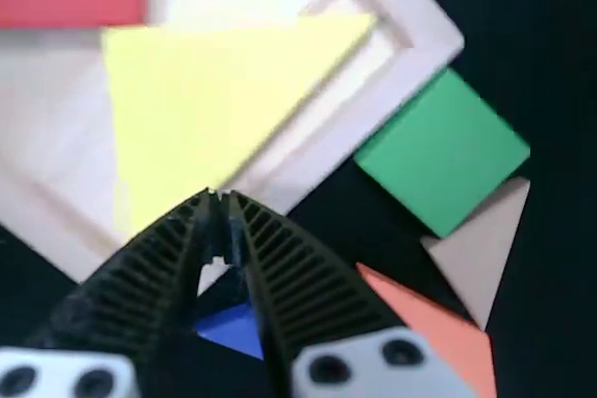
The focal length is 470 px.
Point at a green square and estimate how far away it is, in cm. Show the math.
Pixel: (445, 152)
Endpoints: (398, 198), (488, 108)
Span in pixels = sqrt((488 - 398)^2 + (198 - 108)^2) = 127 px
True span: about 3.7 cm
Distance = focal length * true span / span in pixels = 470 * 3.7 / 127 = 13.7 cm
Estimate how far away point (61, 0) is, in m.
0.13
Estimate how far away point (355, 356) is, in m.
0.08
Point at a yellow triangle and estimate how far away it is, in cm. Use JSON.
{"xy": [199, 98], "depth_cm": 13.8}
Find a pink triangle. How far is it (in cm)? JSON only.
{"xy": [458, 343], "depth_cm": 15.3}
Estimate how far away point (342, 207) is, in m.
0.15
